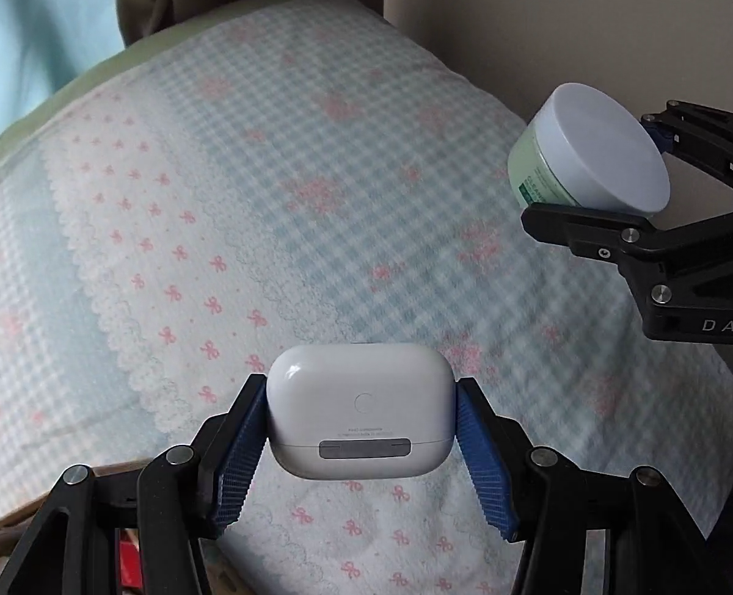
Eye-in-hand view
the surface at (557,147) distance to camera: 5.5 in.
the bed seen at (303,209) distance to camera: 13.1 in.
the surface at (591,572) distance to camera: 9.3 in.
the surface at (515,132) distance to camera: 15.9 in.
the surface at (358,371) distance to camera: 4.1 in.
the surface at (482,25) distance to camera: 19.9 in.
